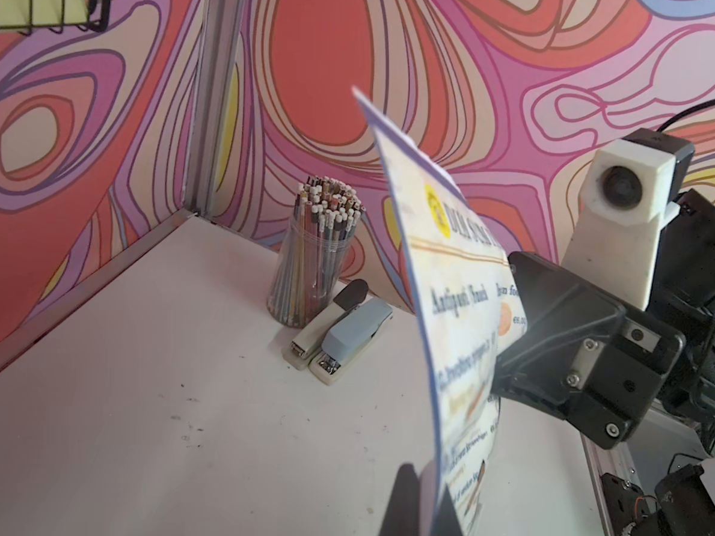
[request] Compare the point at [104, 356] with the point at [314, 46]: which one is closer to the camera?
[reply] point at [104, 356]
[request] Estimate how far from the lens the point at [190, 440] is. Use centimeters. Just the number.
[reply] 43.7
[request] Could you estimate how far the point at [632, 517] is from the camera in centimeters? Just the number.
[reply] 50.5
[request] depth from camera for the point at [141, 443]
Use centimeters. Just the number.
[reply] 42.4
[request] Determine whether the point at [439, 227] or the point at [635, 191] is closer to the camera.
[reply] point at [439, 227]
